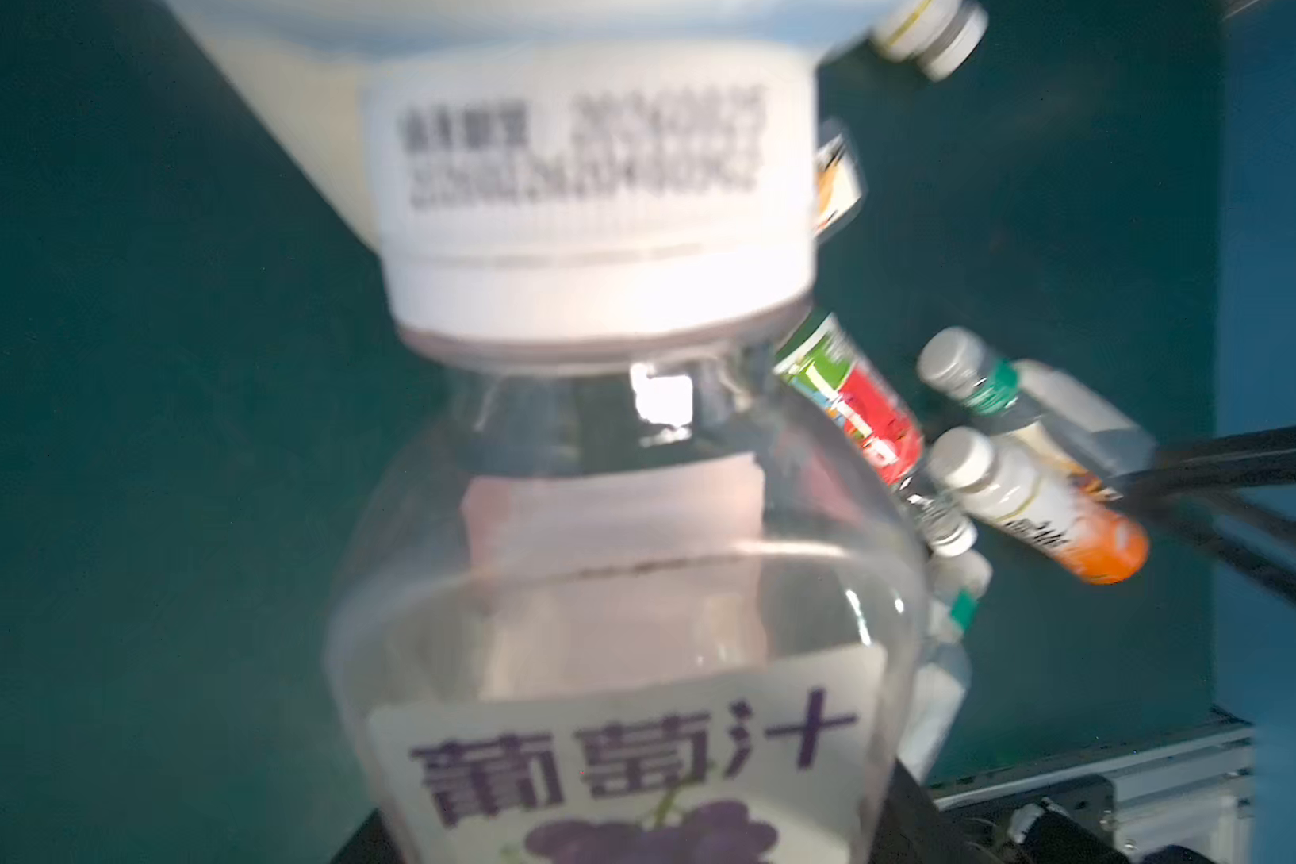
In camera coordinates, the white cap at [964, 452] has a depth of 38.9 cm.
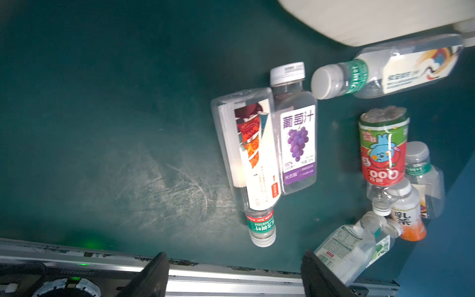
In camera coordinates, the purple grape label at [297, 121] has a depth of 21.2 cm.
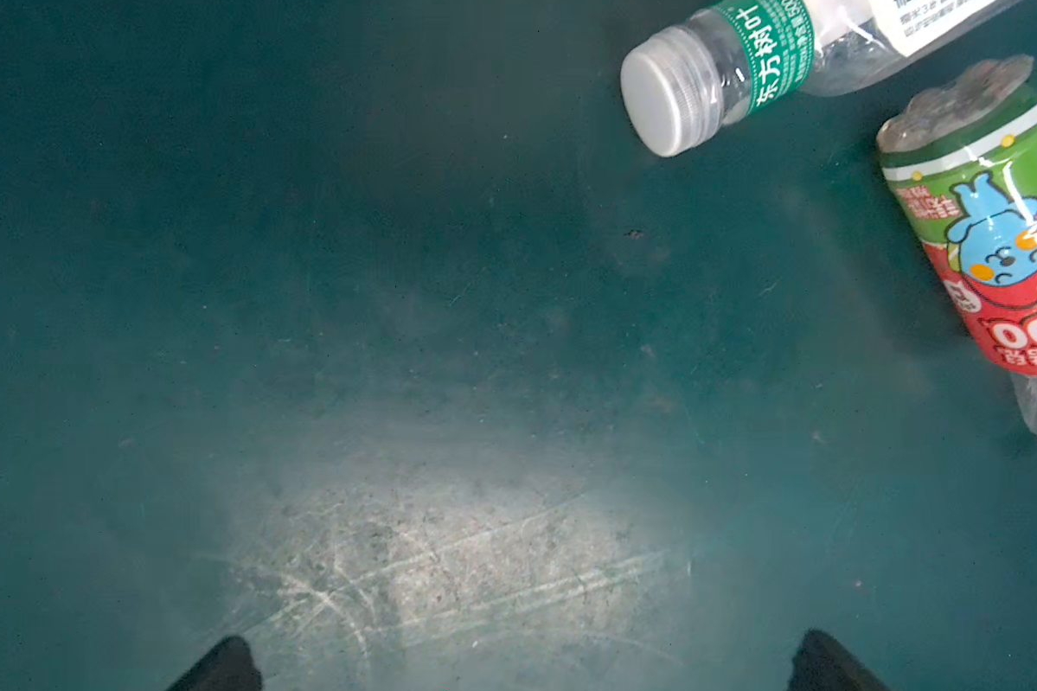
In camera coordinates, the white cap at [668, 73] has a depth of 20.2 cm.
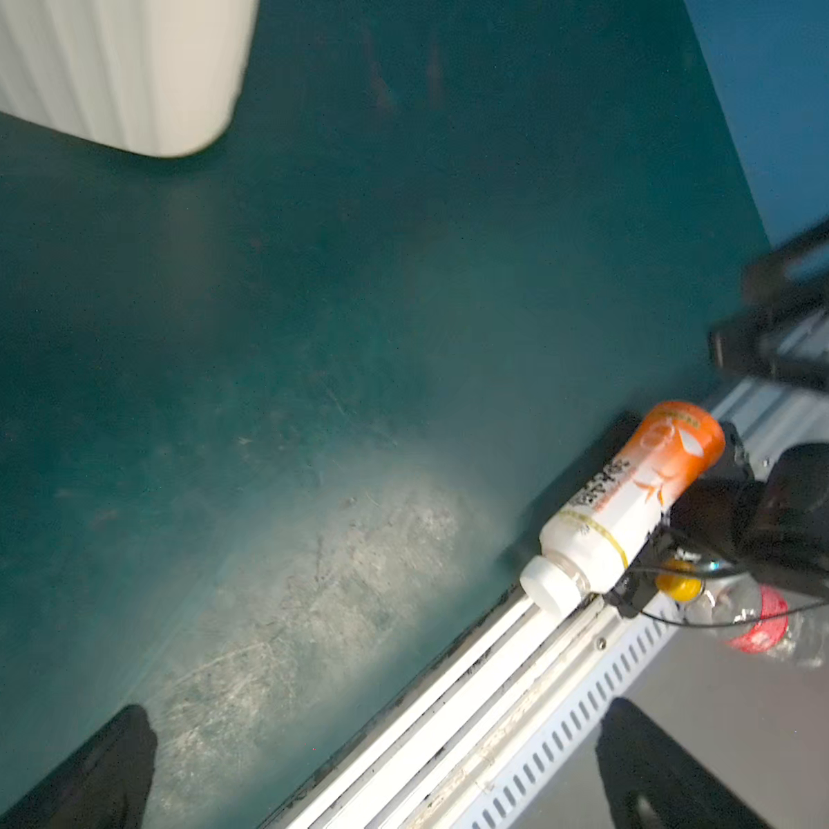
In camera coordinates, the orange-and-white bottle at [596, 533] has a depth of 33.1 cm.
